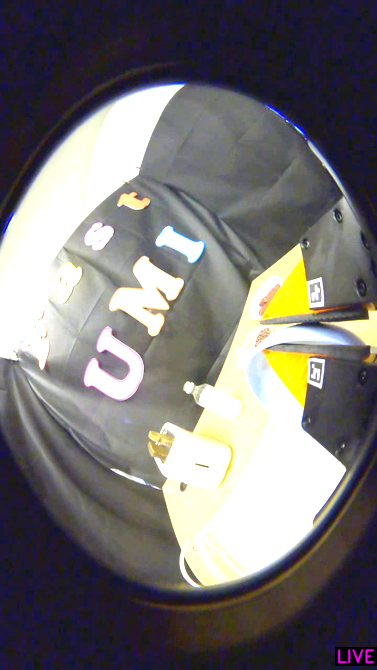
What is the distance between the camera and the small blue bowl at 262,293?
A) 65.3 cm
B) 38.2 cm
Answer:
A)
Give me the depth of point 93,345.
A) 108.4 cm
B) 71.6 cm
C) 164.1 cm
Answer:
B)
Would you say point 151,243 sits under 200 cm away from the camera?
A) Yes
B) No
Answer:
A)
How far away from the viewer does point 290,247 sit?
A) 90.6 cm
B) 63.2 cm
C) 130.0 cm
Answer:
A)
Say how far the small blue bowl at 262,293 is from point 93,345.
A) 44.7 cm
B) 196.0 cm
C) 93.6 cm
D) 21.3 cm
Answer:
C)
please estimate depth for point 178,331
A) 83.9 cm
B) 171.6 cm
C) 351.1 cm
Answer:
A)
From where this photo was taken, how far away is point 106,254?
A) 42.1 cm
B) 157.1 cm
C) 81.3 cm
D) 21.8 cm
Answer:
C)
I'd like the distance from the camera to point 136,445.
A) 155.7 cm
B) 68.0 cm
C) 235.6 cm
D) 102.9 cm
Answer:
B)
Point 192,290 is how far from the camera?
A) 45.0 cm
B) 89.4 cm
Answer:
B)
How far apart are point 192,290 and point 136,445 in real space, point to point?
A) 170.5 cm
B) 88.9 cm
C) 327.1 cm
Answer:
B)
